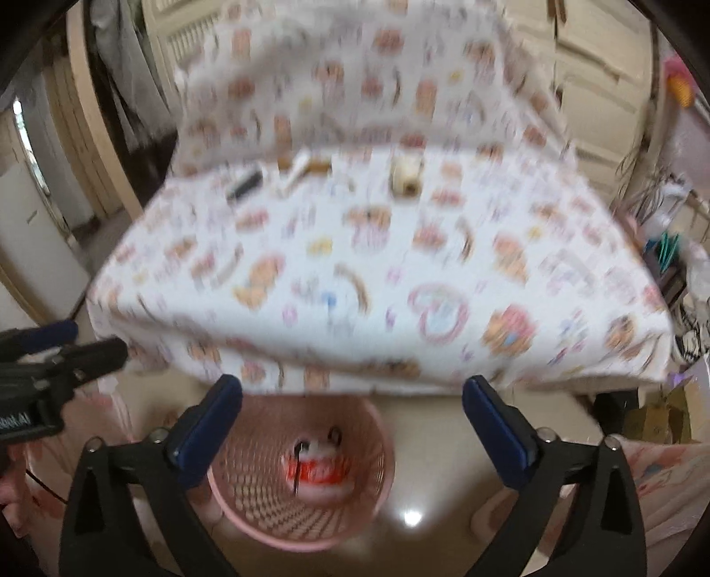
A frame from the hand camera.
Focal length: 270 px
- depth order the surface at (191,269) vs the red wrapper at pixel (316,473) - farther: the red wrapper at pixel (316,473)
- the surface at (411,249) vs the surface at (229,475) farther: the surface at (229,475)
- the surface at (139,344) compared to the surface at (400,381), nearer: the surface at (400,381)
- range the red wrapper at pixel (316,473) to the surface at (314,427): 92 mm
- the surface at (139,344) → the surface at (191,269) length: 119 mm
